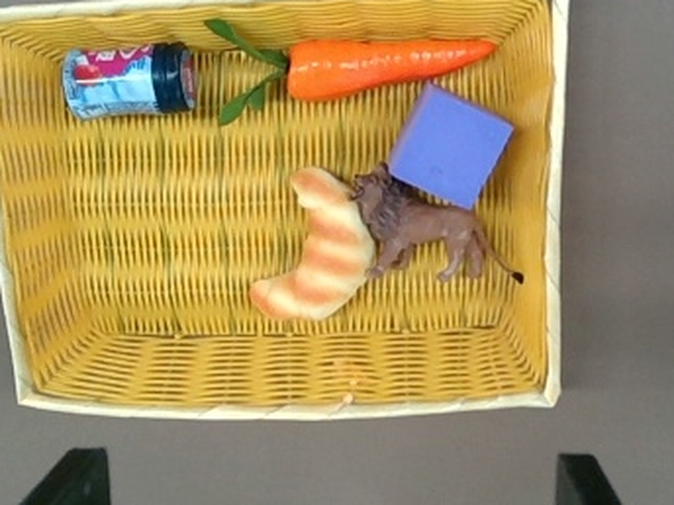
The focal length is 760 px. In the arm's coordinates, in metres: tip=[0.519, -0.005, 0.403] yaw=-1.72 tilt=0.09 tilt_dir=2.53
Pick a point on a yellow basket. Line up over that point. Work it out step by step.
Yellow basket: at (136, 226)
Spot straight below the gripper: (391, 173)
Error right in the picture ≈ -0.193 m
Error up in the picture ≈ -0.041 m
Picture right, in the arm's axes = (cos(yaw), sin(yaw)) = (cos(-1.72), sin(-1.72)) = (-0.149, -0.989)
Picture up, in the arm's axes = (-sin(yaw), cos(yaw)) = (0.989, -0.149)
Move = error right × picture right + error up × picture up = -0.193 × (-0.149, -0.989) + (-0.041) × (0.989, -0.149) = (-0.012, 0.197) m
Target = tip + move = (0.519, -0.005) + (-0.012, 0.197) = (0.507, 0.192) m
Length of the move = √((-0.012)² + 0.197²) = 0.197 m
Lined up already (within 0.02 m)? 0.197 ≥ 0.02, so no
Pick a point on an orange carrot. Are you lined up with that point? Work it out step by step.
Orange carrot: at (328, 69)
Spot straight below the gripper: (391, 173)
Error right in the picture ≈ -0.041 m
Error up in the picture ≈ 0.073 m
Picture right, in the arm's axes = (cos(yaw), sin(yaw)) = (cos(-1.72), sin(-1.72)) = (-0.149, -0.989)
Picture up, in the arm's axes = (-sin(yaw), cos(yaw)) = (0.989, -0.149)
Move = error right × picture right + error up × picture up = -0.041 × (-0.149, -0.989) + 0.073 × (0.989, -0.149) = (0.078, 0.030) m
Target = tip + move = (0.519, -0.005) + (0.078, 0.030) = (0.597, 0.025) m
Length of the move = √(0.078² + 0.030²) = 0.084 m
Lined up (within 0.02 m)? 0.084 ≥ 0.02, so no
